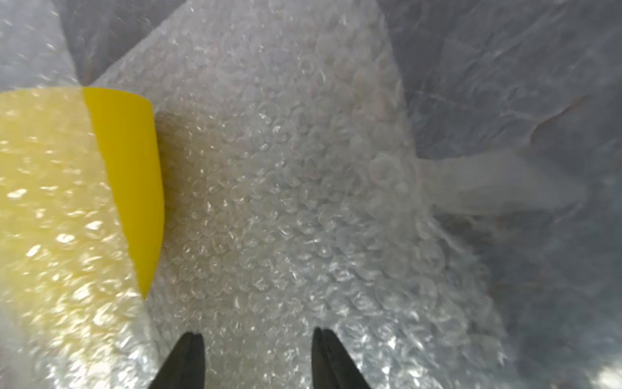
Report the depth value at the spot at pixel <619, 154>. In cm, please. around 9.8 centimetres
Determine whether the spot at pixel <617, 30> is positioned farther from the camera than the spot at pixel <209, 33>. (yes/no) no
how far away is the spot at pixel <393, 64> from the camera in this shot
In cm, please. around 11.7 centimetres
i need the depth for the spot at pixel <484, 102>
In cm, please. around 10.8 centimetres
If I drew a straight line from the spot at pixel <324, 141> to the spot at pixel <394, 45>, how long would it be? In cm, please. around 4.1 centimetres
The spot at pixel <324, 141> — depth? In cm, please. around 13.0 centimetres
What's the camera's distance to the spot at pixel <394, 45>? In cm, please. around 11.6 centimetres
